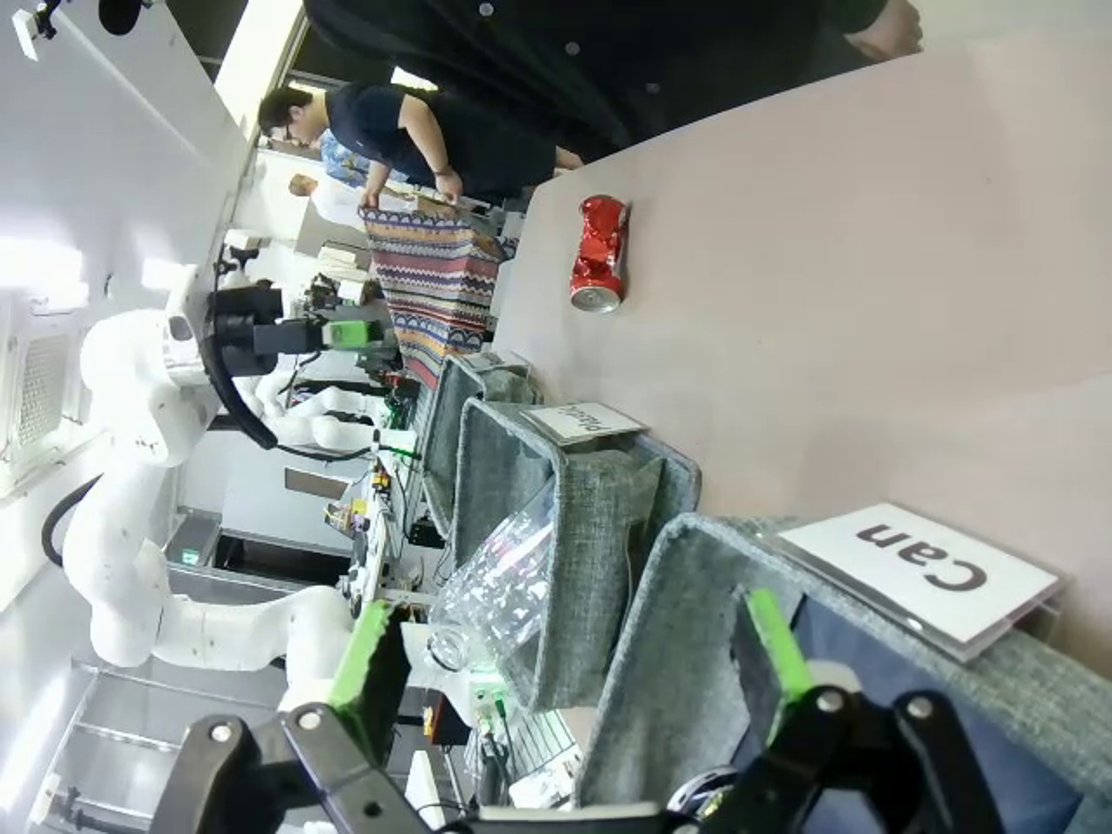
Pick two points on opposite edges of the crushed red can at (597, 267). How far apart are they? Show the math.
Real size: about 12.7 cm
Opposite edges: (595, 311), (601, 195)
Size in pixels = sqrt((601 - 595)^2 + (311 - 195)^2) = 116 px
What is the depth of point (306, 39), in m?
4.66
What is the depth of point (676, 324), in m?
0.53
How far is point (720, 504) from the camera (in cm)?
42.7
